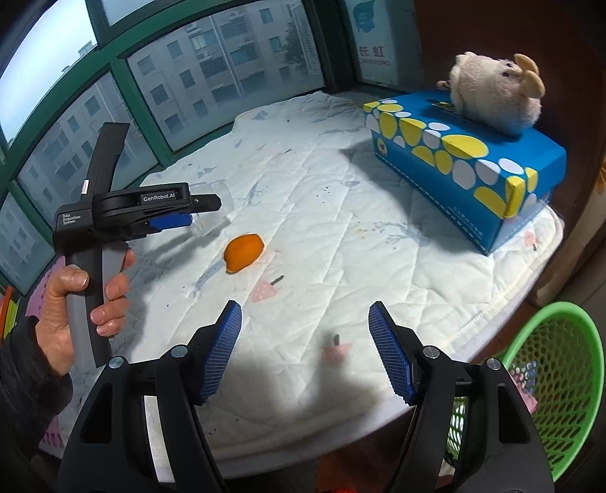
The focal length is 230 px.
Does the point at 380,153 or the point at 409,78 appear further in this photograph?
the point at 409,78

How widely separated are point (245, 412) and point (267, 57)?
814 millimetres

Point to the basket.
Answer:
(560, 379)

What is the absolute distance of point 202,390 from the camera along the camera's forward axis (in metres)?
0.061

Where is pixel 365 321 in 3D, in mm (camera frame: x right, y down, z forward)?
(48, 60, 174)

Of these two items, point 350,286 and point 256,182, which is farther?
point 256,182

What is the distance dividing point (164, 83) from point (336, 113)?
0.505 metres

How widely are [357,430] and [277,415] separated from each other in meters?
0.060

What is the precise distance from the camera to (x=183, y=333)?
21.0 cm

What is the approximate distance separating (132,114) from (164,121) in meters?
0.111

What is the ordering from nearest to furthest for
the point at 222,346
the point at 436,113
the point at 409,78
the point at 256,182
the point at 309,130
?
1. the point at 222,346
2. the point at 436,113
3. the point at 256,182
4. the point at 309,130
5. the point at 409,78

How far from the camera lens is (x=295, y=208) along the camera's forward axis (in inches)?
11.36

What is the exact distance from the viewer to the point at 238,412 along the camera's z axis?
0.145 meters

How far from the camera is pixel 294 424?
5.22 inches

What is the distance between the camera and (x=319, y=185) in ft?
1.008

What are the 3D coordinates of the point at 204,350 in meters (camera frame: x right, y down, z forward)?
(-0.038, 0.040, 0.077)

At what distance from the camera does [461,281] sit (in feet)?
0.546

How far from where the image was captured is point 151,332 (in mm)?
220
